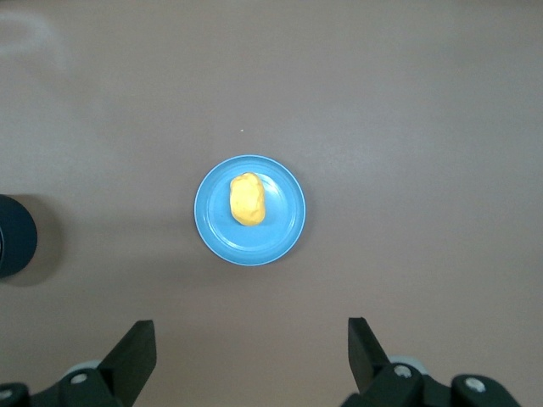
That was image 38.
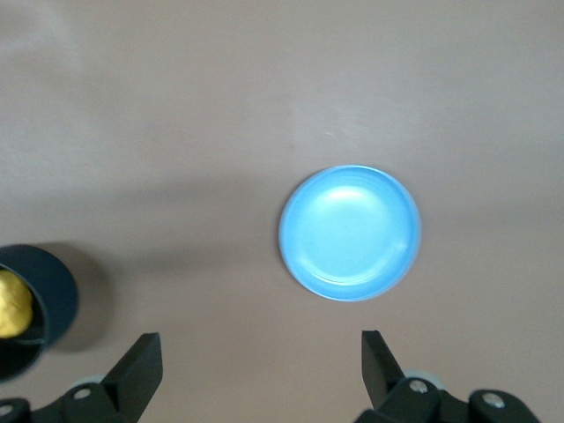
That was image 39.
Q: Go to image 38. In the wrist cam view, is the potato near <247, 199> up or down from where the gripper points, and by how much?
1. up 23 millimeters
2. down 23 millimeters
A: 1
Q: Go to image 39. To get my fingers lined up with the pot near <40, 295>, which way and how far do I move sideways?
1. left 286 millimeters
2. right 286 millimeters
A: 1
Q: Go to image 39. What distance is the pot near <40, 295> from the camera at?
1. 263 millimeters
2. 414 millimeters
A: 2
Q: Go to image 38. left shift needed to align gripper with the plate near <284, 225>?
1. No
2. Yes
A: 1
